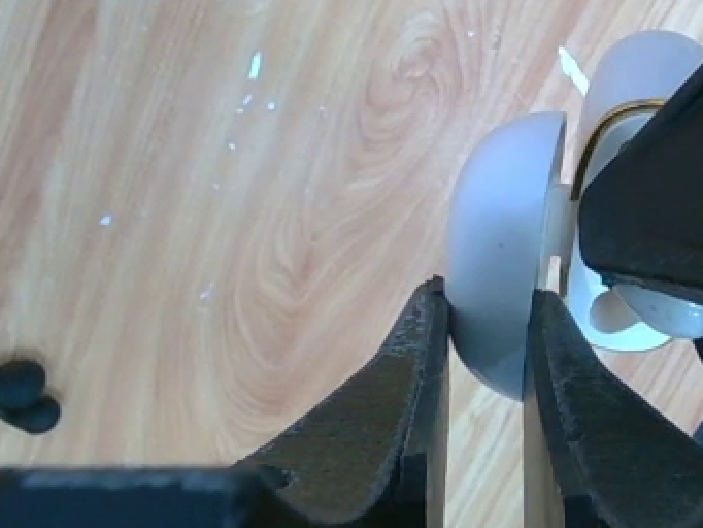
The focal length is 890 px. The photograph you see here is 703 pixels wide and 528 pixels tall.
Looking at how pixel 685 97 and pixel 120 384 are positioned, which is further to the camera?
pixel 120 384

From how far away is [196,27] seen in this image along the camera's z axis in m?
0.28

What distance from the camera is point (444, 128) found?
0.29m

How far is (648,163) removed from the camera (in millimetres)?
101

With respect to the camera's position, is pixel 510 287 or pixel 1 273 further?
pixel 1 273

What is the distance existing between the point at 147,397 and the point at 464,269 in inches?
8.98

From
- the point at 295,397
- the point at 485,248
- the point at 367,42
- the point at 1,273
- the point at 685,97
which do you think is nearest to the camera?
the point at 685,97

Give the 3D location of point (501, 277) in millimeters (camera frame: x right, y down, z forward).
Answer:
(21, 2, 121)

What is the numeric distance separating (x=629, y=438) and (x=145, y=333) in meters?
0.26

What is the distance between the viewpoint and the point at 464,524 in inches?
14.28

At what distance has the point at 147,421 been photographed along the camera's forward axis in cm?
33.5

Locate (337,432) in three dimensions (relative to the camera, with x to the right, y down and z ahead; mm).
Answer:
(-1, 16, 89)

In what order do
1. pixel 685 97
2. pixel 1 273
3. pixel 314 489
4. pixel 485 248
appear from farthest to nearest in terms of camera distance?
pixel 1 273
pixel 485 248
pixel 685 97
pixel 314 489

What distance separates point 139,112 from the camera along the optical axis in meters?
0.29

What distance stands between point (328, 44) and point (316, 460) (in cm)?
21.7

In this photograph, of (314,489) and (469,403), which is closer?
(314,489)

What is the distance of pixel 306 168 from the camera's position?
29.7 centimetres

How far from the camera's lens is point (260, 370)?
0.33 metres

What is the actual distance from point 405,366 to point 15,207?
224 millimetres

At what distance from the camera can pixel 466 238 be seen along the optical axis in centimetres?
12.1

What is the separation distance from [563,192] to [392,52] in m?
0.17

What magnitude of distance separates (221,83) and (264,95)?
1.4 cm

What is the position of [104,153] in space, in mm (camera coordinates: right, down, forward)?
(-76, -35, 293)
